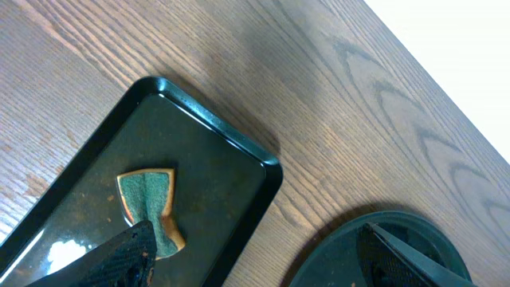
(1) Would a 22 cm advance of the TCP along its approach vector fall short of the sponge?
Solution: no
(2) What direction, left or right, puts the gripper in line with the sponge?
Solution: left
